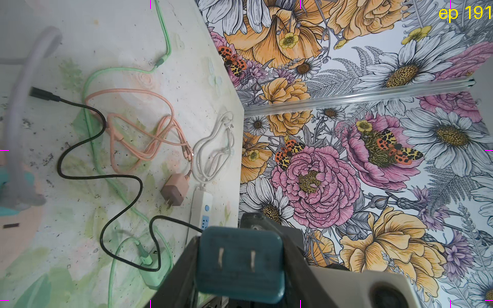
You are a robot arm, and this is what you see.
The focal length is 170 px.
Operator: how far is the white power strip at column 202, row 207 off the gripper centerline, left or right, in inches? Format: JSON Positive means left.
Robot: {"left_in": 3.3}
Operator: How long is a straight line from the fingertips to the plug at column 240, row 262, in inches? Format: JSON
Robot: {"value_in": 0.7}
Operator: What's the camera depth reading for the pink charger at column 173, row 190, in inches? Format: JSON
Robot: {"value_in": 12.5}
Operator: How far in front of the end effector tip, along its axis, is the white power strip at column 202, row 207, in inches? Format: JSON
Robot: {"value_in": 9.7}
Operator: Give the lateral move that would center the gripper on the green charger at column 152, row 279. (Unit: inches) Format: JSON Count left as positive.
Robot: {"left_in": 5.2}
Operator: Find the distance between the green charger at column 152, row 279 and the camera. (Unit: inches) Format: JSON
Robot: {"value_in": 10.4}
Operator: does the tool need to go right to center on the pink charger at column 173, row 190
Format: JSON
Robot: {"value": false}
